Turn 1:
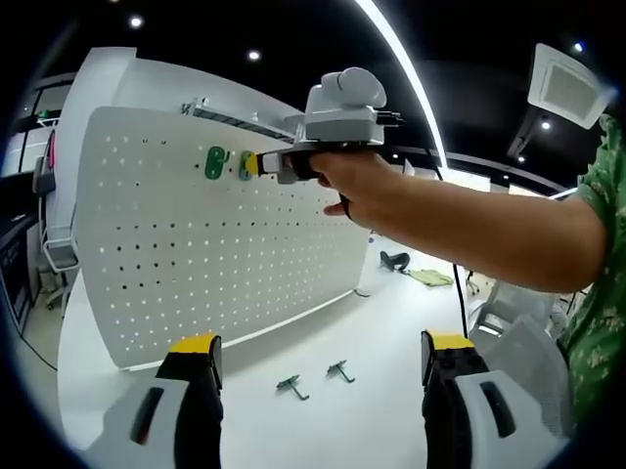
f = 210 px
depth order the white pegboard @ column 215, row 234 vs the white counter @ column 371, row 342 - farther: white counter
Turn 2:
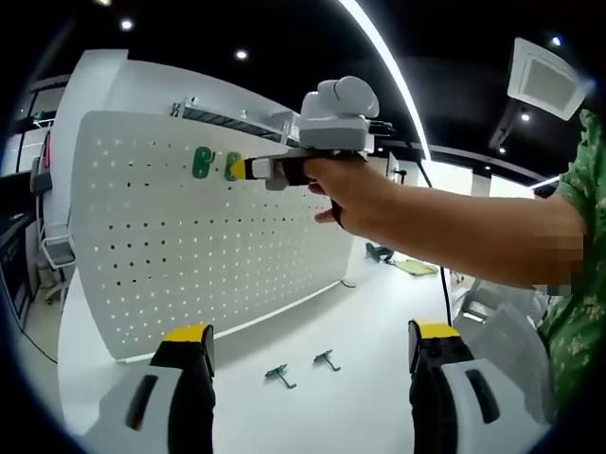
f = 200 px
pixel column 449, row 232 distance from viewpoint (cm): 13
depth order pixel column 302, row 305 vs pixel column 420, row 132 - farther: pixel column 420, row 132
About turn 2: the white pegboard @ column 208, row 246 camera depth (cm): 28
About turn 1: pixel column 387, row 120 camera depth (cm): 16
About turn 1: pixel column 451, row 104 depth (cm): 224
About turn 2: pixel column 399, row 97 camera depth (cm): 266
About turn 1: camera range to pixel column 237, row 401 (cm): 21
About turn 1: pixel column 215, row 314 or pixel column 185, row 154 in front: pixel column 185, row 154
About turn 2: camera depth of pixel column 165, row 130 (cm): 18
